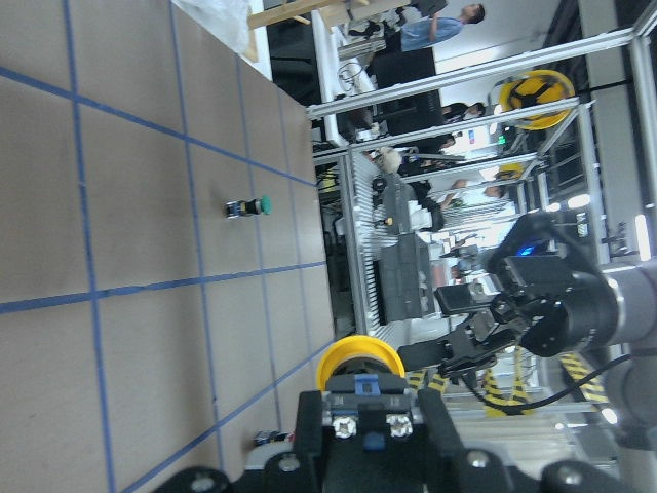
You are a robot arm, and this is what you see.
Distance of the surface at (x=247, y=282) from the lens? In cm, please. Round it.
approx. 95 cm
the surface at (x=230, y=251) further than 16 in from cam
yes
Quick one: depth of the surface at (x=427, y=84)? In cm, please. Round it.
approx. 131 cm
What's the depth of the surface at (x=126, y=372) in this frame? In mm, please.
approx. 594 mm
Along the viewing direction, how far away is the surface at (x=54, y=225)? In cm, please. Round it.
approx. 52 cm
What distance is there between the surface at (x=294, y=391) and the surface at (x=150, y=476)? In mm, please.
approx. 510 mm
